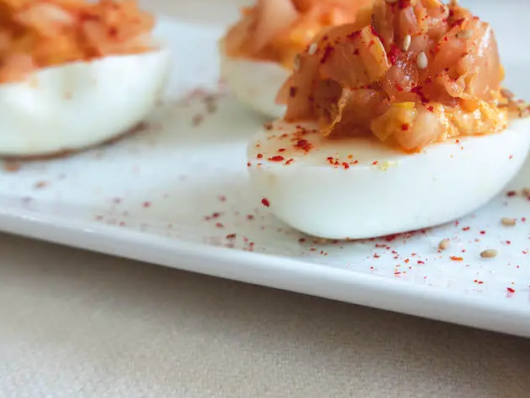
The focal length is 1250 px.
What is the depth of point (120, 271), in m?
0.257
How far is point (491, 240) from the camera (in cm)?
25.3
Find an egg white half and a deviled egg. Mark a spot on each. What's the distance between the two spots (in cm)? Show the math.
Egg white half: pixel (382, 179), depth ≈ 24.8 cm
Deviled egg: pixel (392, 122), depth ≈ 25.1 cm
Offset across the image ≈ 1.1 cm
Depth offset = 25.1 − 24.8 = 0.3 cm
Distance = √(offset across the image² + depth offset²) = √(1.1² + 0.3²) = 1.1 cm
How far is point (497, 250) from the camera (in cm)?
24.8
